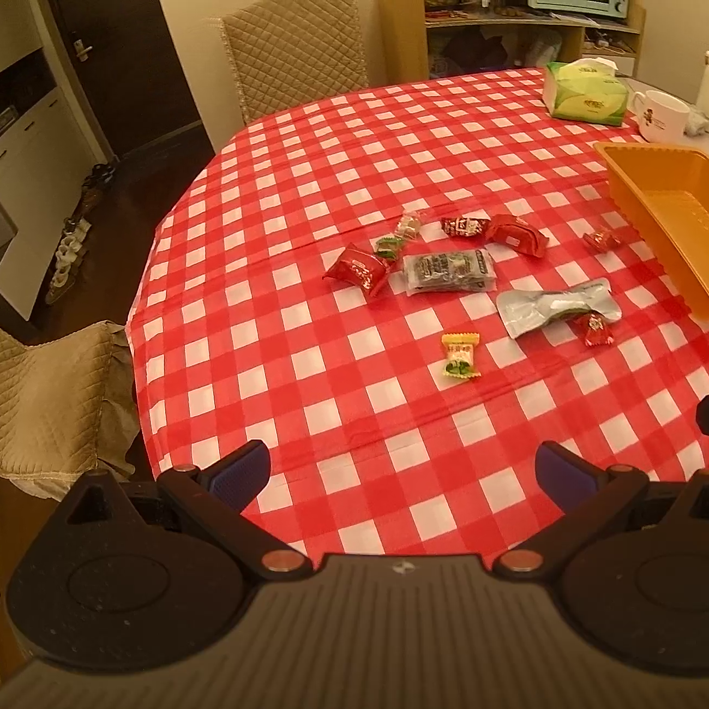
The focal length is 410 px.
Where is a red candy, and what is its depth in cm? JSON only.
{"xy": [357, 266], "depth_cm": 37.9}
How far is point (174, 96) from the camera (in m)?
2.160
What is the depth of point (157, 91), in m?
2.079
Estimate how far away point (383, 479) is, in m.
0.296
